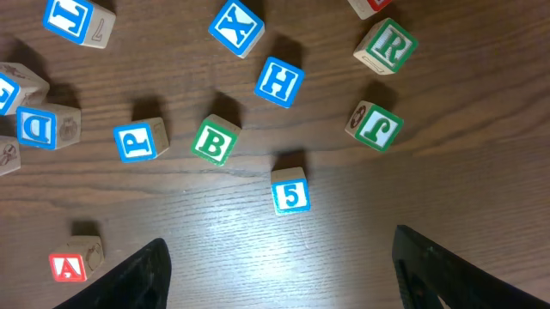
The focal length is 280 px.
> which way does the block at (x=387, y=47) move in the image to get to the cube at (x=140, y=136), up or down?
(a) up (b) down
(b)
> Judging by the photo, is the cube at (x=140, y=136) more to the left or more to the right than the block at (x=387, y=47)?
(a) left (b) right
(a)
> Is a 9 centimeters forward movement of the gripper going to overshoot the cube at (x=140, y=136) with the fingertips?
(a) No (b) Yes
(a)
